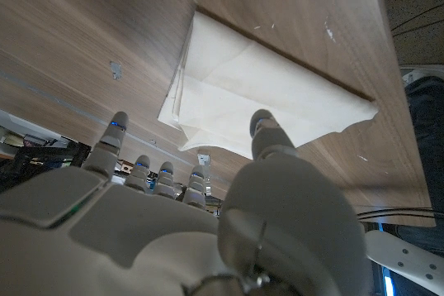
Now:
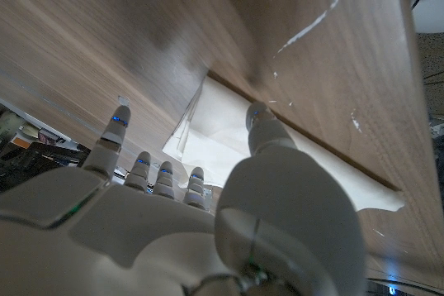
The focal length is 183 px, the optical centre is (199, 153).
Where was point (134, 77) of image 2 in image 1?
[125, 33]
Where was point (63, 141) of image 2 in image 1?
[52, 143]
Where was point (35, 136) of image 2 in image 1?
[20, 144]
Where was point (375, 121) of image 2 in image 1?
[345, 26]
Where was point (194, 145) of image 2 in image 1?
[189, 100]
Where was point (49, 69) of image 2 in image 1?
[35, 46]
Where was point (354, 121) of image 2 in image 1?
[328, 30]
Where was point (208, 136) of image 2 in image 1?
[202, 81]
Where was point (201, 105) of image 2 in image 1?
[194, 43]
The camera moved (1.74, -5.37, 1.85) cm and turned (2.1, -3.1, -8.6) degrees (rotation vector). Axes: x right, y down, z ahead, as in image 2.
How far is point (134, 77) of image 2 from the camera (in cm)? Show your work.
Same point in image 1: (125, 33)
Lens distortion: small, but non-square pixels can throw off triangulation
Depth by eye ≈ 20.3 cm
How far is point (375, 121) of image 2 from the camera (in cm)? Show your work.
Same point in image 1: (345, 26)
Lens distortion: small, but non-square pixels can throw off triangulation
Depth by eye ≈ 13.6 cm
